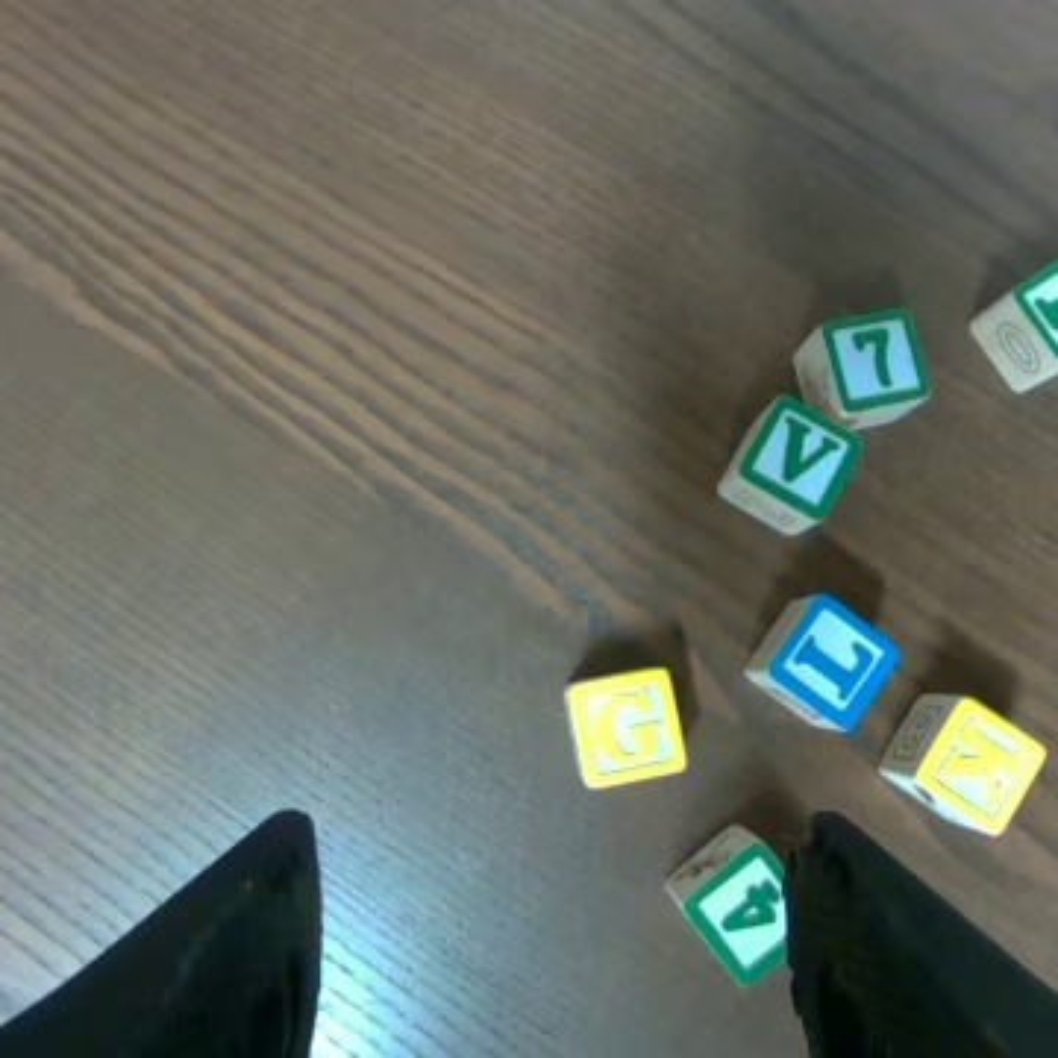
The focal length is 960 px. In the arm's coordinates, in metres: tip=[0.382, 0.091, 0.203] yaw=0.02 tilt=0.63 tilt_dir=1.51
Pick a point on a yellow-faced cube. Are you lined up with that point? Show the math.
Yellow-faced cube: pixel (621, 706)
Spot straight below the gripper: (504, 751)
Error right in the picture ≈ 0.033 m
Error up in the picture ≈ 0.015 m
Picture right, in the arm's axes = (cos(yaw), sin(yaw)) = (cos(0.02), sin(0.02)) = (1.000, 0.020)
Picture up, in the arm's axes = (-sin(yaw), cos(yaw)) = (-0.020, 1.000)
Move = error right · picture right + error up · picture up = 0.033 · (1.000, 0.020) + 0.015 · (-0.020, 1.000) = (0.033, 0.016) m
New position = tip + move = (0.382, 0.091) + (0.033, 0.016) = (0.415, 0.107) m
Distance to move = √(0.033² + 0.016²) = 0.037 m
Lined up (within 0.02 m)? 0.037 ≥ 0.02, so no
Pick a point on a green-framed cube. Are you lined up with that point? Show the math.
Green-framed cube: pixel (865, 371)
Spot straight below the gripper: (504, 751)
Error right in the picture ≈ 0.108 m
Error up in the picture ≈ 0.117 m
Picture right, in the arm's axes = (cos(yaw), sin(yaw)) = (cos(0.02), sin(0.02)) = (1.000, 0.020)
Picture up, in the arm's axes = (-sin(yaw), cos(yaw)) = (-0.020, 1.000)
Move = error right · picture right + error up · picture up = 0.108 · (1.000, 0.020) + 0.117 · (-0.020, 1.000) = (0.106, 0.119) m
New position = tip + move = (0.382, 0.091) + (0.106, 0.119) = (0.488, 0.210) m
Distance to move = √(0.106² + 0.119²) = 0.159 m
Lined up (within 0.02 m)? 0.159 ≥ 0.02, so no
